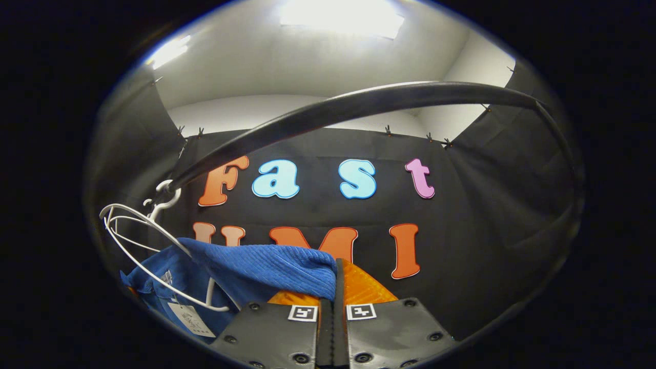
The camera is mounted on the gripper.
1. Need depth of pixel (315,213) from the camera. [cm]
roughly 65.4 centimeters
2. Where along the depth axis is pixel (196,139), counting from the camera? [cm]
roughly 71.6 centimeters
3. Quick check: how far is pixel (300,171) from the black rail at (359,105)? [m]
roughly 0.679 meters
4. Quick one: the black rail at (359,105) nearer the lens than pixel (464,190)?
yes
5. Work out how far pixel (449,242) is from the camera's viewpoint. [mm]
roughly 678 millimeters
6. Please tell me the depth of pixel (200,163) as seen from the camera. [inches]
roughly 5.2 inches
